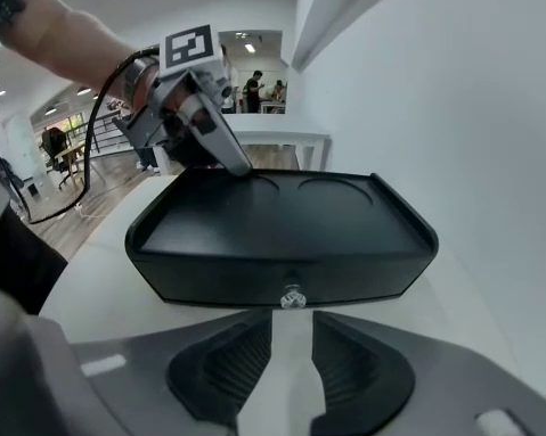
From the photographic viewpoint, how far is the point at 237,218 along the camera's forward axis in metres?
0.136

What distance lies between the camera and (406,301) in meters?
0.139

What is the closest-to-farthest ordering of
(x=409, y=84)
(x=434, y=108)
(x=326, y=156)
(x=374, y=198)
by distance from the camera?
(x=374, y=198), (x=434, y=108), (x=409, y=84), (x=326, y=156)

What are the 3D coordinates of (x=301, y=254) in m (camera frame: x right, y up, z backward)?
(0.018, -0.023, -0.107)

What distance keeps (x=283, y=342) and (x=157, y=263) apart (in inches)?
4.46

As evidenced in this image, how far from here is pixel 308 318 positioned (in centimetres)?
13.6

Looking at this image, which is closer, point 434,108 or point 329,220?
point 329,220

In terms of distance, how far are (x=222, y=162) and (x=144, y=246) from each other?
112 millimetres

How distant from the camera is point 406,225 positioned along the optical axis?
0.420 ft

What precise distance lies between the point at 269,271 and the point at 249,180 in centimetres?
10.9

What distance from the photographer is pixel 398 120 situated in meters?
0.314

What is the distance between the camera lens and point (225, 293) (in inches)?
5.07

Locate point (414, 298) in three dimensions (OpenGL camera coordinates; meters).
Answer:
(0.153, -0.088, -0.139)

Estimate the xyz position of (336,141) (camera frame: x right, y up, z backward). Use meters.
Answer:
(0.304, 0.377, -0.767)

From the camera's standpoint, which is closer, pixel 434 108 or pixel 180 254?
pixel 180 254

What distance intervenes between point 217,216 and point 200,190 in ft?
0.161

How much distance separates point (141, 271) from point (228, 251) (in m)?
0.073

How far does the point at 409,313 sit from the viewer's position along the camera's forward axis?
12.7 centimetres

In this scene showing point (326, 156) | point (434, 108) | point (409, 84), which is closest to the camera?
point (434, 108)

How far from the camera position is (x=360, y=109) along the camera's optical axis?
0.501 meters

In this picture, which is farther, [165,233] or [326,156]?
[326,156]

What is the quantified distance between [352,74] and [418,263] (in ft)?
2.486

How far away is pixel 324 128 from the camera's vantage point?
977 millimetres
